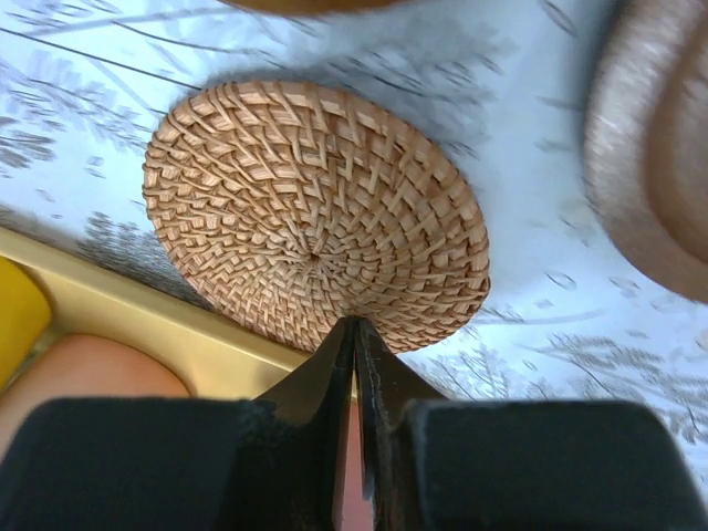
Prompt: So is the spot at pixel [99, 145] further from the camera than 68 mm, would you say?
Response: yes

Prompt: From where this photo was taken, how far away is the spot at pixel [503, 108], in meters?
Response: The camera is 0.090 m from the spot at pixel [503, 108].

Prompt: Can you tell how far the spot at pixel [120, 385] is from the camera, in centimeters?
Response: The spot at pixel [120, 385] sits about 19.7 cm away.

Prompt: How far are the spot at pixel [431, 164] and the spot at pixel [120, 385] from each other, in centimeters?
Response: The distance is about 17.8 cm.

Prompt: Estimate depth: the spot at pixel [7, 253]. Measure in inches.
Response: I'd estimate 6.0 in.

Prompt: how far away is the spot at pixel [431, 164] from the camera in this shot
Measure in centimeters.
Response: I'd say 9.6 cm.

